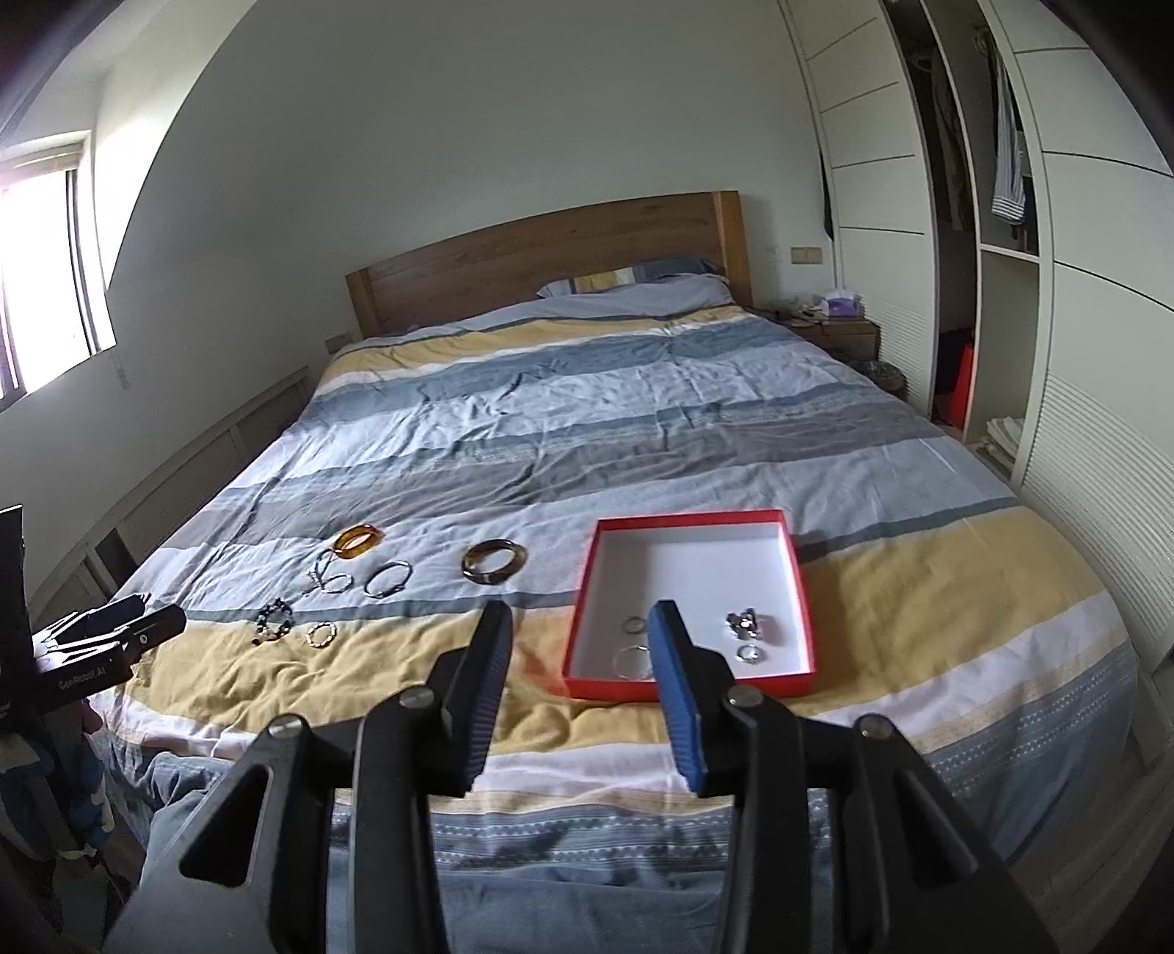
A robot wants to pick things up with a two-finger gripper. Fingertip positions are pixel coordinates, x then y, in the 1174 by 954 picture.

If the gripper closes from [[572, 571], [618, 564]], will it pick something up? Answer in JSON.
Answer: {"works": true}

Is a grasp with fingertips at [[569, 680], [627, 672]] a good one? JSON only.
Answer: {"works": false, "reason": "finger_hits_object"}

